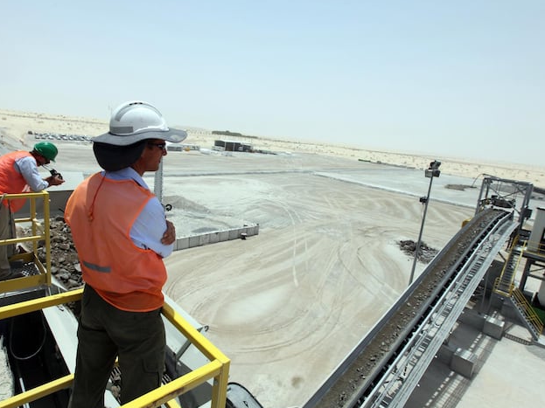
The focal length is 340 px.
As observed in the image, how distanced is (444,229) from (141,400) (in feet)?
93.7

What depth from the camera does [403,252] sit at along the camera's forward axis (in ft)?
67.2

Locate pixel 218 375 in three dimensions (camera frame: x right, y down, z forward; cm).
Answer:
(-34, 107, 212)

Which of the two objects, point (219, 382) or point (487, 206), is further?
point (487, 206)

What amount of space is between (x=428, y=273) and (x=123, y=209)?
12466 millimetres

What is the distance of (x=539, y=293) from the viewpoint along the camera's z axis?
52.2 ft

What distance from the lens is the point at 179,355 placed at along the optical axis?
4.58m

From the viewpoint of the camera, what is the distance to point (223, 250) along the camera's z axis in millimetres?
17534

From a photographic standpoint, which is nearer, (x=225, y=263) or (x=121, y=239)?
(x=121, y=239)

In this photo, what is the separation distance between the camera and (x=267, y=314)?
1244cm

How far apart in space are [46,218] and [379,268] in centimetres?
1548

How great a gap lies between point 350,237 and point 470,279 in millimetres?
10057

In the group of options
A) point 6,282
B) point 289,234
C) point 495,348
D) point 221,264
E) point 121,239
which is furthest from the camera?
point 289,234

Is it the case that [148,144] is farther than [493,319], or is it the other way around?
[493,319]

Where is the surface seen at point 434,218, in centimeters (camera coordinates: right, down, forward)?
(1374, 125, 2970)

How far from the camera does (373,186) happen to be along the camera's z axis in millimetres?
42048

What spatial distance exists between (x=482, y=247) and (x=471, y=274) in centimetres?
251

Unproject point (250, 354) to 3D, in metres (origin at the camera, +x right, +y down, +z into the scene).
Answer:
(-0.68, 4.56, 10.38)

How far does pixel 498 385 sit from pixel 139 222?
12846mm

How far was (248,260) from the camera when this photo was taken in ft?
55.0

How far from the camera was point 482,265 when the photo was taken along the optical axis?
509 inches

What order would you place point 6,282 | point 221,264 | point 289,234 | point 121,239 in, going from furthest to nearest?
point 289,234 → point 221,264 → point 6,282 → point 121,239

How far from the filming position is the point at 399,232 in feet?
79.4
